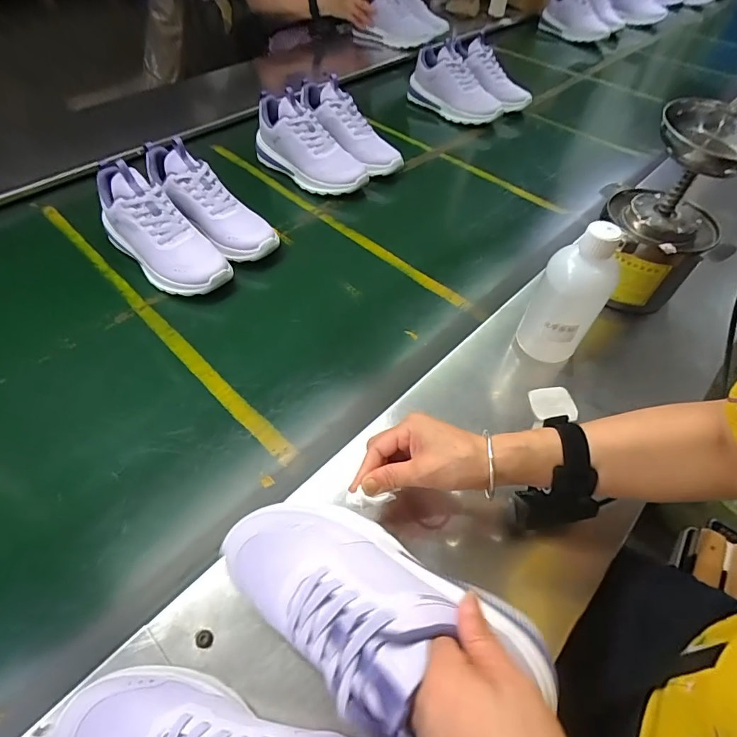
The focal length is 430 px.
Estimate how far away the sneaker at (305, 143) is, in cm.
79.4
